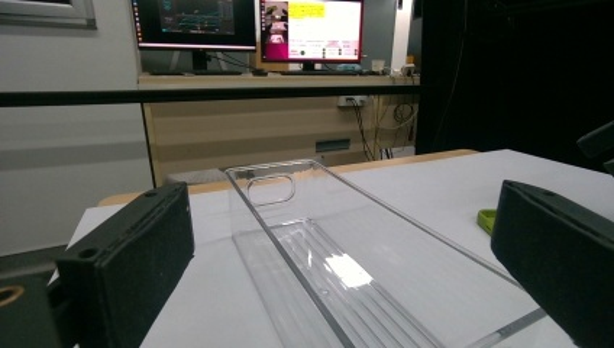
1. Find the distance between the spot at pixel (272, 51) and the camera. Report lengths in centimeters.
roughly 180.3 cm
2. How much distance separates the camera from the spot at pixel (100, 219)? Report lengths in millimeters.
roughly 363 mm
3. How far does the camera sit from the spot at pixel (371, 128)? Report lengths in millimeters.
roughly 1784 mm
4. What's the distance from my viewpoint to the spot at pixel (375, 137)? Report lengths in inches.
roughly 71.4 in
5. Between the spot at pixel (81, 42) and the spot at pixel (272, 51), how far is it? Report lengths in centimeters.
roughly 94.3 cm
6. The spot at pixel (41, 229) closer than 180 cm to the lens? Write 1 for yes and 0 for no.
1
